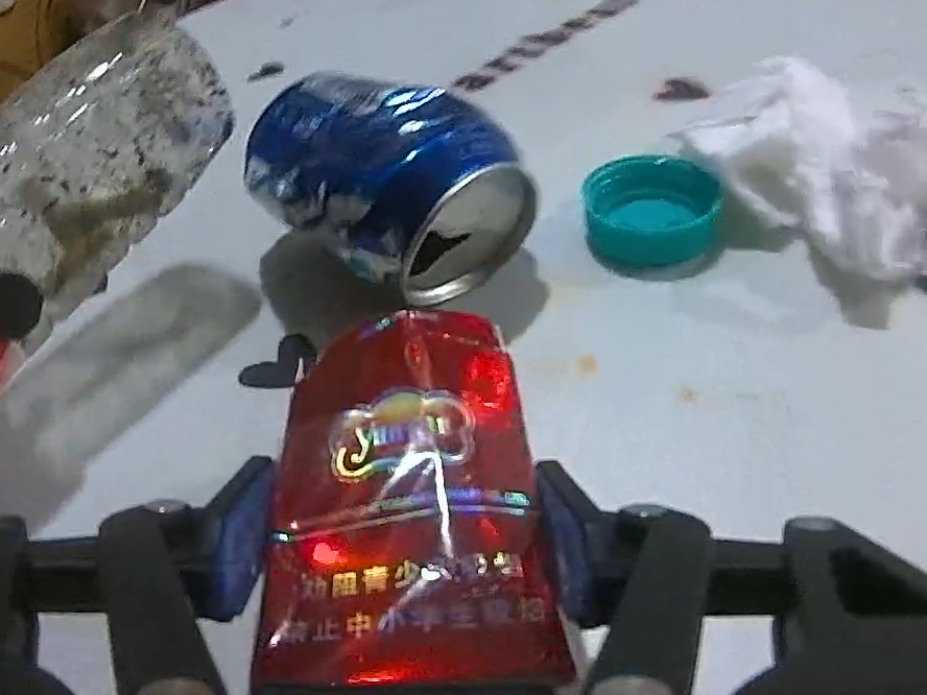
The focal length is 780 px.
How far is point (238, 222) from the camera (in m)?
0.326
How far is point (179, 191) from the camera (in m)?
0.238
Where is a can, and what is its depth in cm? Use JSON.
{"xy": [407, 184], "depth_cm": 22.1}
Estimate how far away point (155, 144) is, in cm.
22.5
